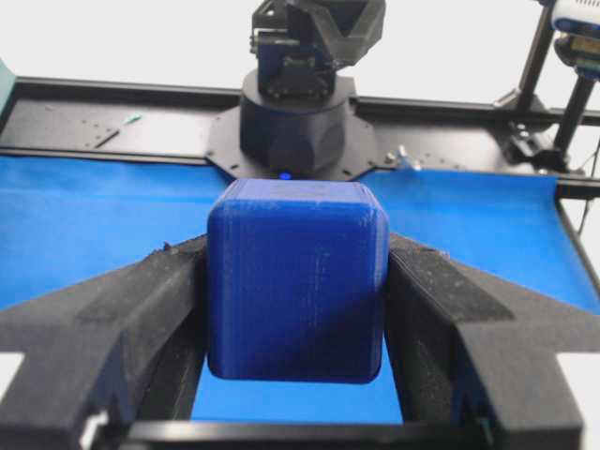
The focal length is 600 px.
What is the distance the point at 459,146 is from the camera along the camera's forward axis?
29.85 inches

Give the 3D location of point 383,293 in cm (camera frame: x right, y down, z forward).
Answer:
(2.0, 1.6, 12.9)

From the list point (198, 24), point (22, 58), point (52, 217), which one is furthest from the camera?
point (198, 24)

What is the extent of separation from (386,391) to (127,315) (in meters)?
0.42

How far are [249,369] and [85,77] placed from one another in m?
0.76

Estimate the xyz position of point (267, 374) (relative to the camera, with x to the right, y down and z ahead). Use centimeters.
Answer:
(-0.5, 3.3, 12.9)

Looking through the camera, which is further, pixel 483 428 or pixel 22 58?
pixel 22 58

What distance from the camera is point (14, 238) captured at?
0.59 meters

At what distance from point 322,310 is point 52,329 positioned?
0.186ft

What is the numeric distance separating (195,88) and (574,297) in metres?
0.53

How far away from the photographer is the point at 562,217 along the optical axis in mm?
656

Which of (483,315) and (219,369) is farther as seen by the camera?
(219,369)

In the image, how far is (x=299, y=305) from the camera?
0.13m

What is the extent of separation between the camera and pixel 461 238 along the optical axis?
62.3cm

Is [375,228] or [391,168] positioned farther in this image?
[391,168]

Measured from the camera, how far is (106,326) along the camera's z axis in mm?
93

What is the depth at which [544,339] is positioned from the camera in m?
0.09

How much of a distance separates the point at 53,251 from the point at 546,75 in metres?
0.73

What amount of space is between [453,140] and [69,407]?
0.74 m

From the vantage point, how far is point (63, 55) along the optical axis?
91.1 cm

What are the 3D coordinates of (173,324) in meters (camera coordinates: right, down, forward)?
(-0.023, 0.020, 0.117)

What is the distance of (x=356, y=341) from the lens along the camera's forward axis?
12.8 cm

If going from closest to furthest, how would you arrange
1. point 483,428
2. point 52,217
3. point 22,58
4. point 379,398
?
point 483,428 < point 379,398 < point 52,217 < point 22,58
